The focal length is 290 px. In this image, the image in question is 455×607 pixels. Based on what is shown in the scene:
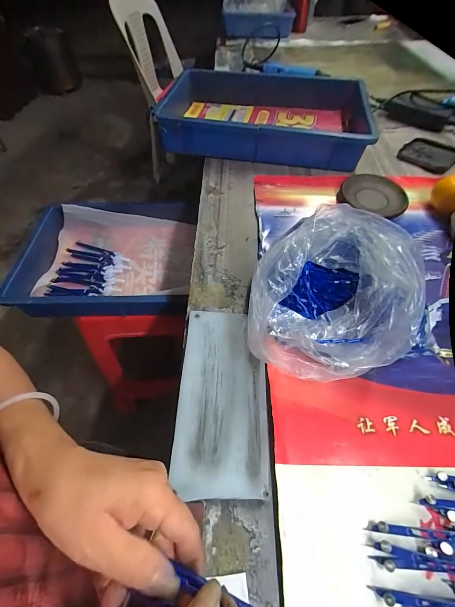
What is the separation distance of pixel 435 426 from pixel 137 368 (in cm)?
100.8

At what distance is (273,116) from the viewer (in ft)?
2.347

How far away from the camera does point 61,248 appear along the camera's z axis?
2.240ft

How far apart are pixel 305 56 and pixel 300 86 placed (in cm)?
41.3

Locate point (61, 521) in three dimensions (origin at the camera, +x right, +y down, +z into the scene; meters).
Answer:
(-0.099, 0.131, 0.172)

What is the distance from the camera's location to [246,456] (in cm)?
27.1

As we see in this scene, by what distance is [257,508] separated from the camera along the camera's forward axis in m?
0.255

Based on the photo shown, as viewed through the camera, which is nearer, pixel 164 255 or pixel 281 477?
pixel 281 477

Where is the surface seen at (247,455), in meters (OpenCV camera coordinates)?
(0.019, 0.144, 0.272)

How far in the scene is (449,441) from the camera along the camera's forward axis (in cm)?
29.1

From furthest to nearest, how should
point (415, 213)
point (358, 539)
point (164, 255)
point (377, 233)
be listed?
point (164, 255)
point (415, 213)
point (377, 233)
point (358, 539)

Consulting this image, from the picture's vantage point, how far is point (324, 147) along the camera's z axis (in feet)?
1.797

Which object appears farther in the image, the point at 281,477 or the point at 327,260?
the point at 327,260

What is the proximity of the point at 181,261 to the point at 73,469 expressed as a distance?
508 mm

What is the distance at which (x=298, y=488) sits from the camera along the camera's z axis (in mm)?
262

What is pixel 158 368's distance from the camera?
1.126m

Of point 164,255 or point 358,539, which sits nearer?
point 358,539

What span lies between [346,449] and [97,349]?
56.1 cm

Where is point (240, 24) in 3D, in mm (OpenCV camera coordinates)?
(53, -1123, 1155)

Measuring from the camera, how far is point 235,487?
0.844 ft

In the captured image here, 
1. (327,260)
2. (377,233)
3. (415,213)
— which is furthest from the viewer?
(415,213)

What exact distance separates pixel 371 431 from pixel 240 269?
0.838 feet

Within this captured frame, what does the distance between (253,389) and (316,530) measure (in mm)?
129
